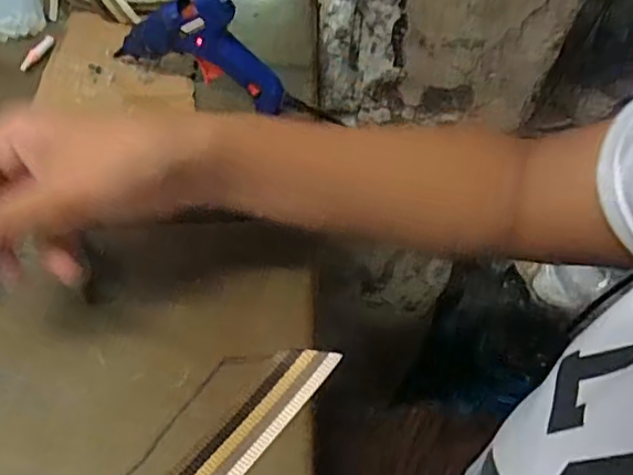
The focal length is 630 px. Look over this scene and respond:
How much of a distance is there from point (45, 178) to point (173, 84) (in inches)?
10.35

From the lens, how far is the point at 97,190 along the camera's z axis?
0.907 ft

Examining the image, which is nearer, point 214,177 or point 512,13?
point 214,177

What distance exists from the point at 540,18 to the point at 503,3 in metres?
0.037

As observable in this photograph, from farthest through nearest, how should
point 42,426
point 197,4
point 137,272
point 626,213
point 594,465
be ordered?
point 197,4
point 137,272
point 42,426
point 626,213
point 594,465

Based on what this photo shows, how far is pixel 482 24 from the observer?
1.744 feet

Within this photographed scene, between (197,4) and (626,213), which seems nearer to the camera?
(626,213)

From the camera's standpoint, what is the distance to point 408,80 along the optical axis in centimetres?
57.8

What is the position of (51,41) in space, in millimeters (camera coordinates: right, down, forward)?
(-227, -168, 530)

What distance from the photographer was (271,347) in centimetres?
37.6

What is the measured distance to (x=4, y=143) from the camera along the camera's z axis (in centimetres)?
27.5

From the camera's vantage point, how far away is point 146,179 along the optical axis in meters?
0.286

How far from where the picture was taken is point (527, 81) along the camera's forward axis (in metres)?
0.576

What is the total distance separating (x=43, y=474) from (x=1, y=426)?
37 mm

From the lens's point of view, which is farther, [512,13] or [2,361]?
[512,13]

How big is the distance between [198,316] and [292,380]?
0.072 meters

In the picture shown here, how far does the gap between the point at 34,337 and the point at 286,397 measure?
0.498ft

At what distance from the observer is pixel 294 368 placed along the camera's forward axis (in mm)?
368

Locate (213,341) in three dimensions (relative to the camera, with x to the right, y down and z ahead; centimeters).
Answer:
(-6.2, 6.3, 37.9)

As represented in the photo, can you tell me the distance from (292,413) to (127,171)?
6.55 inches

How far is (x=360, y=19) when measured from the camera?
1.904 feet

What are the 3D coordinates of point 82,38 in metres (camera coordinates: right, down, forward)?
(-0.205, -0.174, 0.542)

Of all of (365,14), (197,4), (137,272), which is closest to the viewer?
(137,272)
